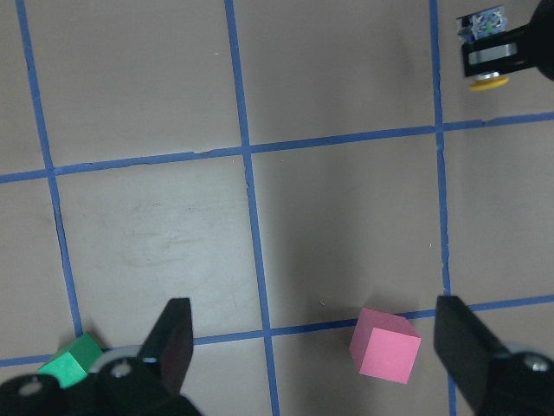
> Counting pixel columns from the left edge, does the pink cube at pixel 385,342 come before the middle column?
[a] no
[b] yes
a
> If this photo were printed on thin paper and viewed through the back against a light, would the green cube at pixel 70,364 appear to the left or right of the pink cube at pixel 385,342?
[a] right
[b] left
a
